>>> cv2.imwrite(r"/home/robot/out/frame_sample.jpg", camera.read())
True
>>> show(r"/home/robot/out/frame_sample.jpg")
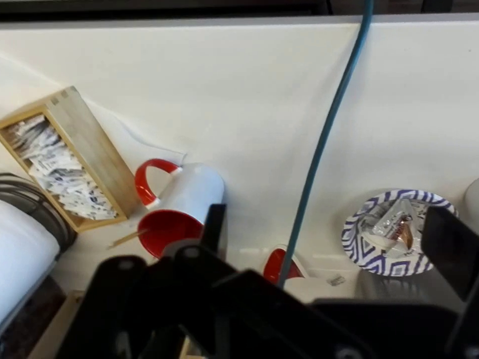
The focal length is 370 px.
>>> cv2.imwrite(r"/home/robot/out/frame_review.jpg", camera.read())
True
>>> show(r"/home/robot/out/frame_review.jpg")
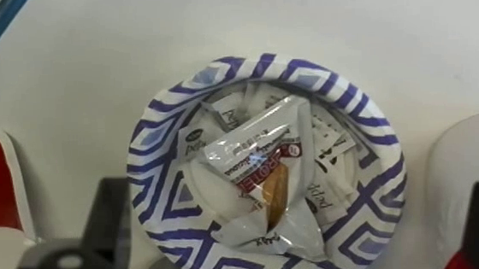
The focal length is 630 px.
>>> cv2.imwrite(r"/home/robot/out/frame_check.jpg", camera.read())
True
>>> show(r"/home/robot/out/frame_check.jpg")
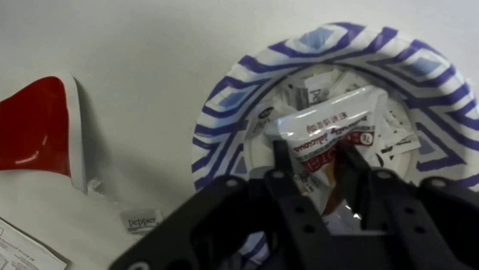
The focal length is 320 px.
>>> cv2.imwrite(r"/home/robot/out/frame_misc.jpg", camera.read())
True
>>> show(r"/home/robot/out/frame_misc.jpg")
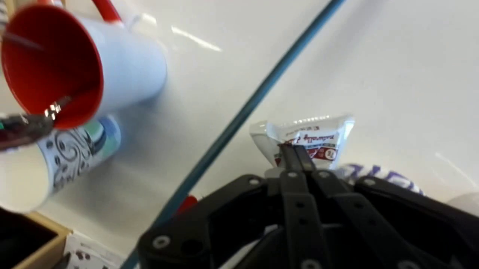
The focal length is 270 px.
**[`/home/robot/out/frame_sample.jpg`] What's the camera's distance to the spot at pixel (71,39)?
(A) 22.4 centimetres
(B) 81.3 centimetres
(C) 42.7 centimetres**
(C) 42.7 centimetres

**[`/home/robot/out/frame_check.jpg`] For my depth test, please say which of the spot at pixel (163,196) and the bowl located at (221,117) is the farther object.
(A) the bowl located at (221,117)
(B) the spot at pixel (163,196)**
(B) the spot at pixel (163,196)

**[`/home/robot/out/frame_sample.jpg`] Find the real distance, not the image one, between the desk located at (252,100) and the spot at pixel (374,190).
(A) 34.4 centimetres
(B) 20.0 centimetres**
(B) 20.0 centimetres

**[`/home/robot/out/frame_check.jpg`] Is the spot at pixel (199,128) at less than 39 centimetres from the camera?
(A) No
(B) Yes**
(B) Yes

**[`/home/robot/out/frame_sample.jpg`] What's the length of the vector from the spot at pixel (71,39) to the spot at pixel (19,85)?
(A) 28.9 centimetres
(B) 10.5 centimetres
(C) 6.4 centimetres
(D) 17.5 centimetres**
(B) 10.5 centimetres

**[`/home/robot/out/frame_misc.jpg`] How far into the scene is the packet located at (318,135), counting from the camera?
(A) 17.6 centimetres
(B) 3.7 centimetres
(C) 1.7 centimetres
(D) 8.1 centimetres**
(A) 17.6 centimetres

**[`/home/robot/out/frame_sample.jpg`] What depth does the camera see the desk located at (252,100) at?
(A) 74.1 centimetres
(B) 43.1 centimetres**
(B) 43.1 centimetres

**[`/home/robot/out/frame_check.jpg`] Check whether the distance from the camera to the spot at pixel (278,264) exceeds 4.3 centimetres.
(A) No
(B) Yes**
(B) Yes

